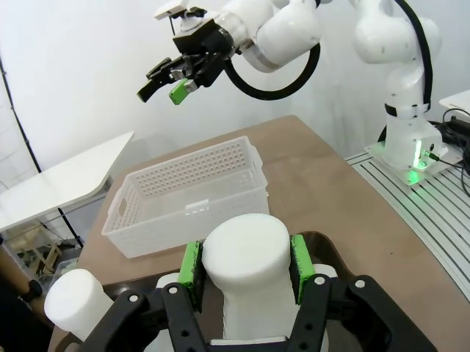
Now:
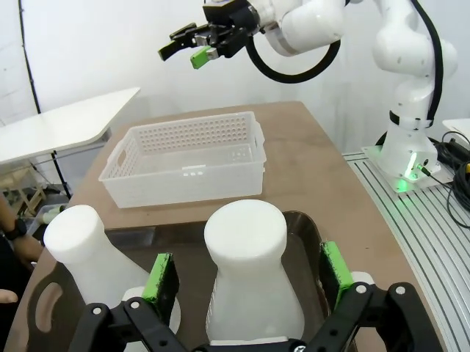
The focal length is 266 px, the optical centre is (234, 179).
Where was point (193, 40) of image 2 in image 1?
[170, 75]
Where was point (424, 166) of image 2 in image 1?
[431, 152]
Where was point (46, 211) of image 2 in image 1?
[64, 267]
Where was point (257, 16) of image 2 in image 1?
[229, 37]
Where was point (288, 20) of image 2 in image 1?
[262, 35]
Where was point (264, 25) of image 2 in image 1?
[238, 45]
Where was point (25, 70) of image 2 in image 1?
[18, 131]
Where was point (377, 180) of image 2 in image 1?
[387, 177]
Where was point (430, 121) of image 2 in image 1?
[428, 104]
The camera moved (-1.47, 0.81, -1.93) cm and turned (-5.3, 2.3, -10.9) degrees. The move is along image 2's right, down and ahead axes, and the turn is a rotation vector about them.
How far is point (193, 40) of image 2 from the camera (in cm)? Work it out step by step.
Match in image 1: (170, 75)
Lens distortion: too large to triangulate
Depth by eye ≈ 42.3 cm
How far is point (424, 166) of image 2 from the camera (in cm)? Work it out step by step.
Match in image 1: (431, 152)
Lens distortion: too large to triangulate
Depth by eye ≈ 61.2 cm
